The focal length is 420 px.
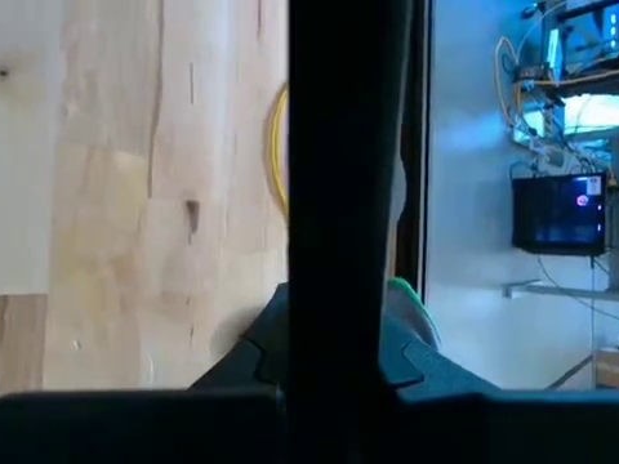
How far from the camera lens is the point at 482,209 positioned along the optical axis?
7.955 feet

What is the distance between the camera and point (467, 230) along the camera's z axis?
2.276 metres

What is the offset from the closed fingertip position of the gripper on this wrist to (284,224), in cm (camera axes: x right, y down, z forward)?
(-1.9, -2.4, 16.9)

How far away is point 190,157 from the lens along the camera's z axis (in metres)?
0.224

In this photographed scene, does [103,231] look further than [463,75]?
No

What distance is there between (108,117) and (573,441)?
0.679ft

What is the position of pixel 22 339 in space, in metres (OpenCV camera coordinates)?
(-0.120, 0.045, 0.164)

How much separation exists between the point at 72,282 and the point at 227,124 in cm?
12.2

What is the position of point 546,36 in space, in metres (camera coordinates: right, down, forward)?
(1.469, -1.221, 2.716)

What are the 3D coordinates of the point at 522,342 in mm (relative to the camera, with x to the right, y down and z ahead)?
(1441, 751, 2939)

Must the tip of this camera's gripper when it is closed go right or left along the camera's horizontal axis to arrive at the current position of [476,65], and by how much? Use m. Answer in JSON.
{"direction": "right", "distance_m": 0.901}

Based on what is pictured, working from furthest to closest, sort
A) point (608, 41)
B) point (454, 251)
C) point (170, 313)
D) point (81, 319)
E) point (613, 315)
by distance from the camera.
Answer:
point (613, 315) → point (608, 41) → point (454, 251) → point (170, 313) → point (81, 319)

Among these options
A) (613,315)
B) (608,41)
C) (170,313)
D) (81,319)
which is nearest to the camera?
(81,319)

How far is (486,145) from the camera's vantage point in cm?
246.0

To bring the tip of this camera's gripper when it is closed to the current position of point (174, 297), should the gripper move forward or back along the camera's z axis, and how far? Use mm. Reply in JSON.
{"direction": "forward", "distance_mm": 108}

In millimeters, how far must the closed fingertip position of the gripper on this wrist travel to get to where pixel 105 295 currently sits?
128

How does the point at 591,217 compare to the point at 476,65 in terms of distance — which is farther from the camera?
the point at 591,217

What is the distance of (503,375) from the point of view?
267.0cm

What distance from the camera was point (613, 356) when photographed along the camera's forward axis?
352.0 cm

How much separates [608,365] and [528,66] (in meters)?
2.515

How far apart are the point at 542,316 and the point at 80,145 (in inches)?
141.27

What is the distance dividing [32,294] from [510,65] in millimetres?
2904

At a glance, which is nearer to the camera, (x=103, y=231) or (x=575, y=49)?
(x=103, y=231)

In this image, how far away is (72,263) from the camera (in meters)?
0.179

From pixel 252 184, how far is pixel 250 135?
30mm

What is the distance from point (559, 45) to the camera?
2691 millimetres

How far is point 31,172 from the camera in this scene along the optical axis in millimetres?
167
